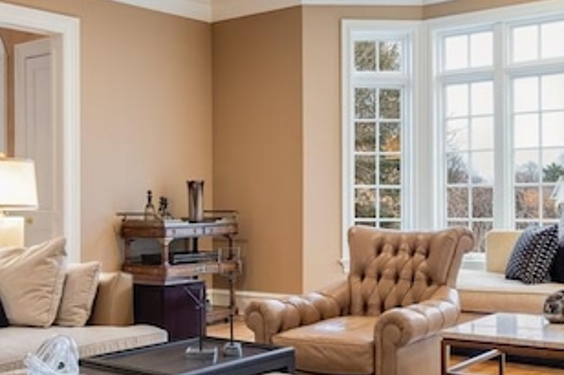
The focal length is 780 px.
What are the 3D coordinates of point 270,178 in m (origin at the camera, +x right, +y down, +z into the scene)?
(-0.11, -0.08, 6.95)

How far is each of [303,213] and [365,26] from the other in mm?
1685

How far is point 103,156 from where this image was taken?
6350 millimetres

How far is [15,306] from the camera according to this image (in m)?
3.83

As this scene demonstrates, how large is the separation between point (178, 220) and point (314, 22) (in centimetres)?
205

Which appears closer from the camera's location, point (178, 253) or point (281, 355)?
point (281, 355)

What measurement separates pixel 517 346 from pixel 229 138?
4668 mm

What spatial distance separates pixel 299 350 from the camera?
11.7 ft

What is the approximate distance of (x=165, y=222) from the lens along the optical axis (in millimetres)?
6110

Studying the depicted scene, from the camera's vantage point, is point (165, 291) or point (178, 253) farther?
point (178, 253)

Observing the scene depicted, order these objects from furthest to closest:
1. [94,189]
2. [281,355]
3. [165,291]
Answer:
[94,189] → [165,291] → [281,355]

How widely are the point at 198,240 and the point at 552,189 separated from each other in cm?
300

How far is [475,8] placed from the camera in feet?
21.9

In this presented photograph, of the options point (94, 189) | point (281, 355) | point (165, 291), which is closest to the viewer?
point (281, 355)

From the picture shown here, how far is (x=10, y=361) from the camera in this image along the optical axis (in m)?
3.26

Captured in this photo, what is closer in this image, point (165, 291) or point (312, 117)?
point (165, 291)

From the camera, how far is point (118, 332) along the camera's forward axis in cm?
384

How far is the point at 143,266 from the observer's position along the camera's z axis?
626 cm

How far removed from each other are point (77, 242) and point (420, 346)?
3.41 meters

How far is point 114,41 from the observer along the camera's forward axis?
6481 mm

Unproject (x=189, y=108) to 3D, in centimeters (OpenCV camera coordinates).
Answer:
(-85, -71, 717)

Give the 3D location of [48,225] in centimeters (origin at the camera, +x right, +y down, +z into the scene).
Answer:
(-186, 31, 614)

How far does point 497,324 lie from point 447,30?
4102 millimetres
